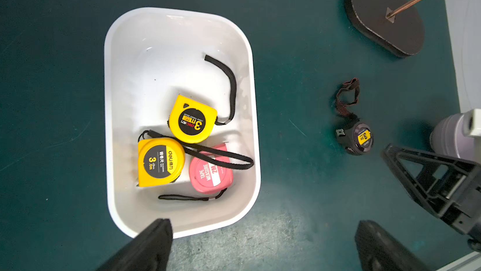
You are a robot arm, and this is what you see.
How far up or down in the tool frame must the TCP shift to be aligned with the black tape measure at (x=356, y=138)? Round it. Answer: 9 centimetres down
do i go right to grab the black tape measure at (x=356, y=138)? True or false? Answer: true
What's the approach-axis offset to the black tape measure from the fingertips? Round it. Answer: ~23 centimetres
